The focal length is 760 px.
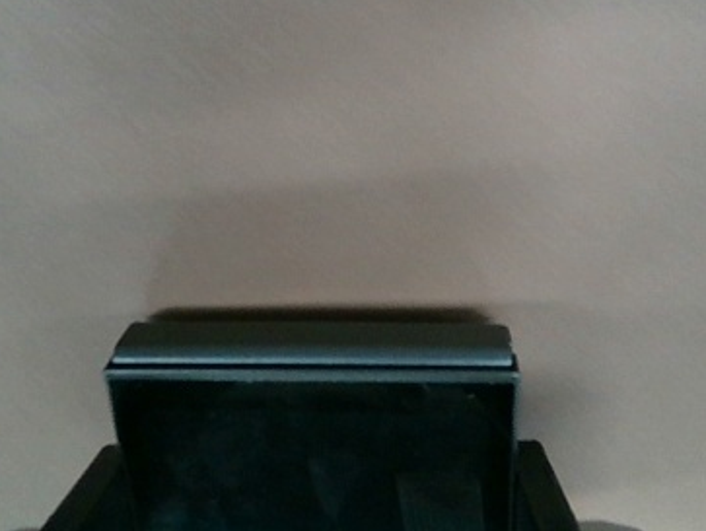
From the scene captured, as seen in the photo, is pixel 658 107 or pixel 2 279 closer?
pixel 658 107

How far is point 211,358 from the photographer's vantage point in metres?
0.130

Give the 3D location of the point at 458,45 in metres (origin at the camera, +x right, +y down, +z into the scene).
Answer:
(0.017, -0.036, 0.120)

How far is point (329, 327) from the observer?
0.449 ft

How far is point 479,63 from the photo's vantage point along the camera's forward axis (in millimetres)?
122

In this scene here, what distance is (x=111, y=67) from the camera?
0.124 meters

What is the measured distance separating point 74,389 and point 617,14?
0.124 meters

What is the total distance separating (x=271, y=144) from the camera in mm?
130

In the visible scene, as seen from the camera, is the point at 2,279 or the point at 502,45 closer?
the point at 502,45

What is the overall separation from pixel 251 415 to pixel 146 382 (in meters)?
0.019

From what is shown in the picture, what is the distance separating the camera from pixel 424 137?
0.128m

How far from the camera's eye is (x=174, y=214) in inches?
5.38

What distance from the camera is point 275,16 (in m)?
0.119

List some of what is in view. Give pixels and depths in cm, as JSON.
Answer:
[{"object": "black phone", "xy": [312, 485], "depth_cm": 13.7}]

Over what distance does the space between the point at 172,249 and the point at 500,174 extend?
2.41 inches

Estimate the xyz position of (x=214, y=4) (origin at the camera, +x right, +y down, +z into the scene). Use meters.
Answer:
(-0.022, -0.042, 0.119)

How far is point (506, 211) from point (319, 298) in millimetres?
38
